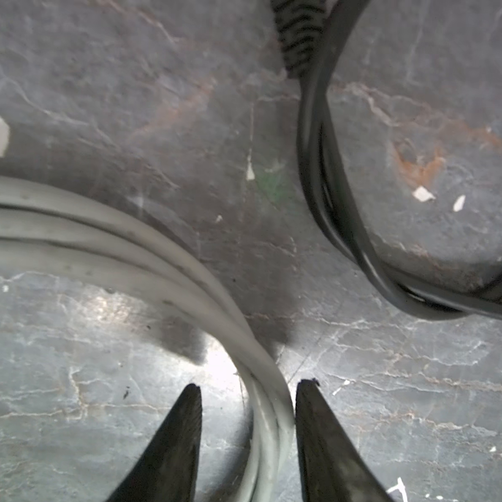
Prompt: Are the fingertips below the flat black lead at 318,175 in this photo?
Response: Yes.

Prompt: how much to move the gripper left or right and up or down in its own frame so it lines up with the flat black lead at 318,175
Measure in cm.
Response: Go 2.0 cm to the right and 6.8 cm up.

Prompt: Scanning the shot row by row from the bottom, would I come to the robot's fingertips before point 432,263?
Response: Yes.

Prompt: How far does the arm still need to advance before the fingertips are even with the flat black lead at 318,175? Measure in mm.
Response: About 15 mm along the axis.

